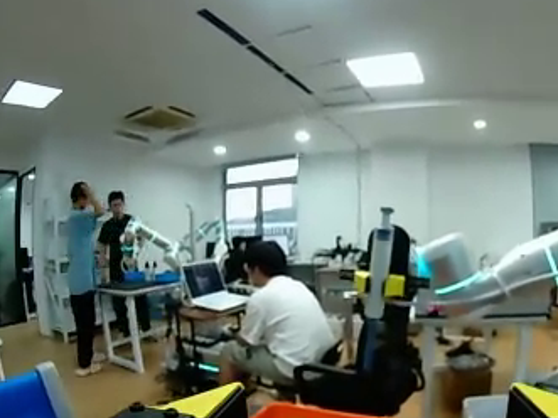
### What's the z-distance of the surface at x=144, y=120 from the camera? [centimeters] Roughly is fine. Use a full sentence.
The surface at x=144, y=120 sits 420 cm from the camera.

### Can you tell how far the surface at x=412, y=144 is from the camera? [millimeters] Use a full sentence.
The depth of the surface at x=412, y=144 is 5015 mm.

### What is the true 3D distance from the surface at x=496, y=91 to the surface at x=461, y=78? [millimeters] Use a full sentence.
In the real scene, the surface at x=496, y=91 and the surface at x=461, y=78 are separated by 526 mm, point to point.

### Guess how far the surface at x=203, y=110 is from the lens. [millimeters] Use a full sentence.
From the viewpoint of this photo, the surface at x=203, y=110 is 4076 mm away.

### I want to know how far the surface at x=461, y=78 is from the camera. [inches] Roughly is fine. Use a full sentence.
The estimated depth of the surface at x=461, y=78 from the camera is 117 in.

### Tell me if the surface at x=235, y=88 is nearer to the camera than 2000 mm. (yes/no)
No

